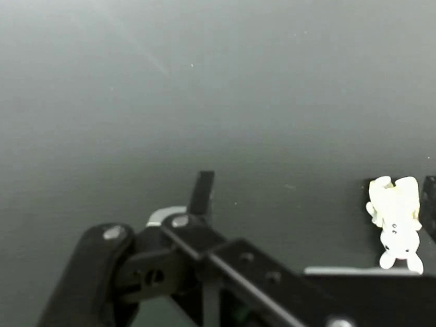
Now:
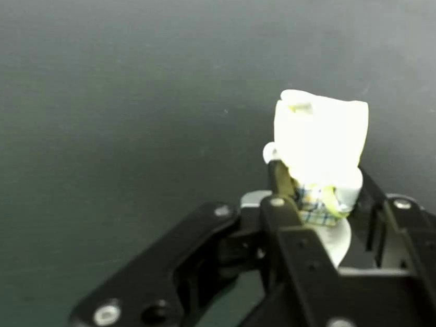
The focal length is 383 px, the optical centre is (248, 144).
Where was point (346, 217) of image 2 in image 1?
moved
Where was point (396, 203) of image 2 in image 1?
on the gripper
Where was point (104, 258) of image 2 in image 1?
out of view
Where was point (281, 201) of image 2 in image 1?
on the gripper
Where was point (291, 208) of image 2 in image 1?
on the gripper
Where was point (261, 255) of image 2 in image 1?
on the gripper
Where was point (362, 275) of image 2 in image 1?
on the gripper
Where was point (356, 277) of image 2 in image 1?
on the gripper
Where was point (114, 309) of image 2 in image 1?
on the gripper
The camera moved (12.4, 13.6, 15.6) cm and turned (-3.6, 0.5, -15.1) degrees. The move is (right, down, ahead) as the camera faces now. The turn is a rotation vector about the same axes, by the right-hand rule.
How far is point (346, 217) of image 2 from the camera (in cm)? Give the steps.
Match in image 1: it moved, so can't triangulate
Estimated depth: about 16.4 cm
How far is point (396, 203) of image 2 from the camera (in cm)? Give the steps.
Match in image 1: it moves with the camera, so can't triangulate
Estimated depth: about 12.8 cm
